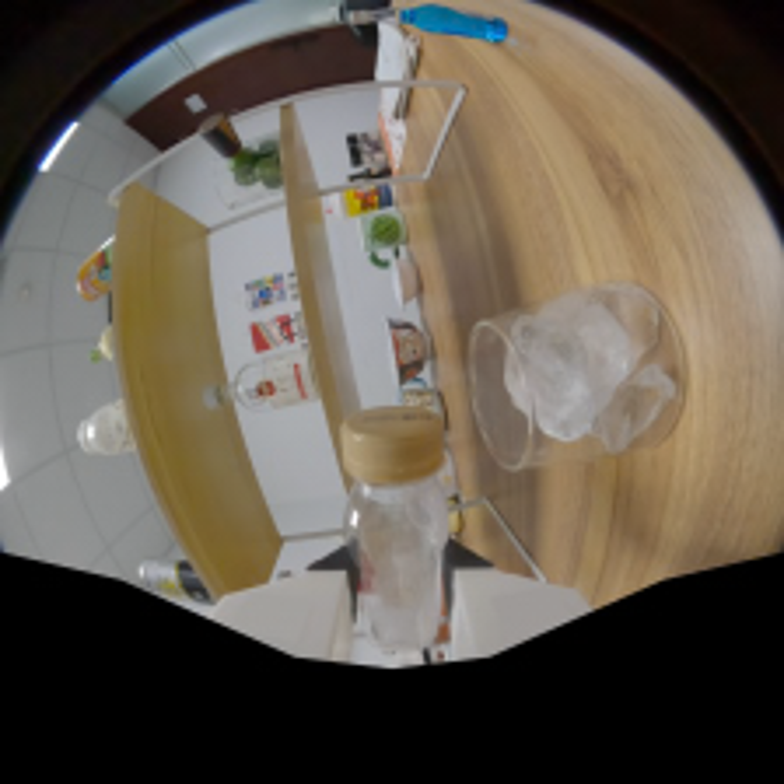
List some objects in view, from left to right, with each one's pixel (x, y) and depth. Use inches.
wooden shelf: [194, 456], 10.0 in
green potted plant: [260, 162], 6.2 in
clear glass bottle: [288, 379], 7.7 in
wooden shelf: [309, 246], 7.0 in
yellow and red package: [358, 201], 21.9 in
clear plastic cup: [589, 372], 3.5 in

